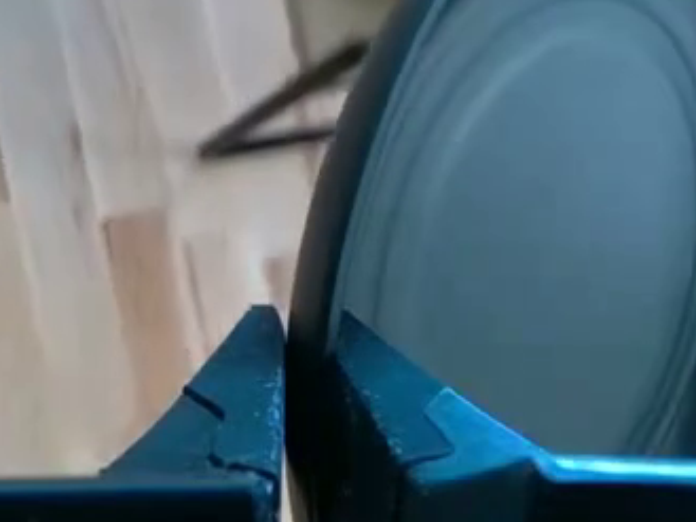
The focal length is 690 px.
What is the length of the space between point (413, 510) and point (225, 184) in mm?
356

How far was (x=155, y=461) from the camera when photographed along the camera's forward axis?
59mm

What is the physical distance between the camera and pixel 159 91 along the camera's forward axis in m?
0.385

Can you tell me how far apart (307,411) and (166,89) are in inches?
13.06

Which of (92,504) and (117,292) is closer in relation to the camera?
(92,504)

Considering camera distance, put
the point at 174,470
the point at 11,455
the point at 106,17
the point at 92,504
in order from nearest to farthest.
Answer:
the point at 92,504
the point at 174,470
the point at 11,455
the point at 106,17

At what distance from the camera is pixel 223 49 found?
40.6 centimetres

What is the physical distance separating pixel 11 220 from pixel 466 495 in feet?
1.123

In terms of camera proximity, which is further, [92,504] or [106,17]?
[106,17]

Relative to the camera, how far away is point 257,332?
93mm

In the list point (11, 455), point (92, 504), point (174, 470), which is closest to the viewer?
point (92, 504)

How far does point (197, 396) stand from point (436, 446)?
0.081 ft

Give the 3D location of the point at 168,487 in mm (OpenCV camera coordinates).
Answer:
(-9, 12, 35)

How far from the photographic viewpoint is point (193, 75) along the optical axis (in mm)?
396

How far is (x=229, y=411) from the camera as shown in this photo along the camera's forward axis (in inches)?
2.75

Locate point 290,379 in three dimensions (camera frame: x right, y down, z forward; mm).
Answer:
(-8, 16, 93)

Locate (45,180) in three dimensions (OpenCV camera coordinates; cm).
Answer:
(-16.3, -4.3, 35.0)

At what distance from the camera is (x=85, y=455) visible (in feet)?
1.172

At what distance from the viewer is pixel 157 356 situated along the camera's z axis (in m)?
0.380

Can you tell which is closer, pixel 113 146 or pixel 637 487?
pixel 637 487

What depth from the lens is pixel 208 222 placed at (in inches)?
15.67

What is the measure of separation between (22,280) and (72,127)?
0.289 feet

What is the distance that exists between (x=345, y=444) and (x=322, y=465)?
0.012 metres
